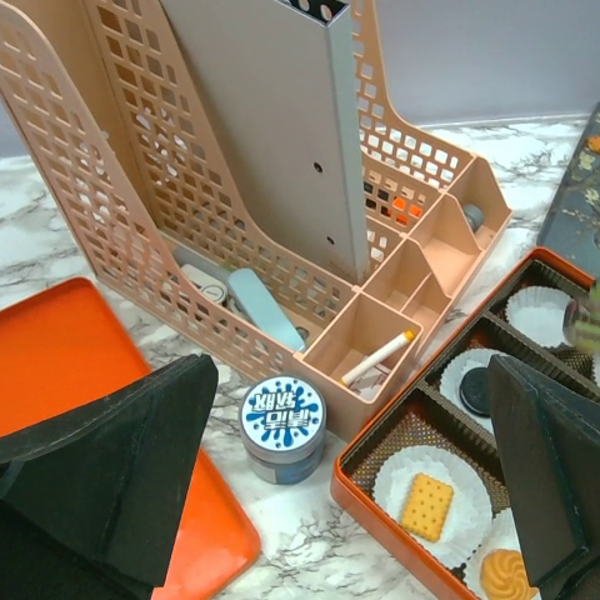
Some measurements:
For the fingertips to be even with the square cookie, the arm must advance 5 centimetres.
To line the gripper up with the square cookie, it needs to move 5 centimetres to the right.
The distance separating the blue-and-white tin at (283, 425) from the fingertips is 22 centimetres.
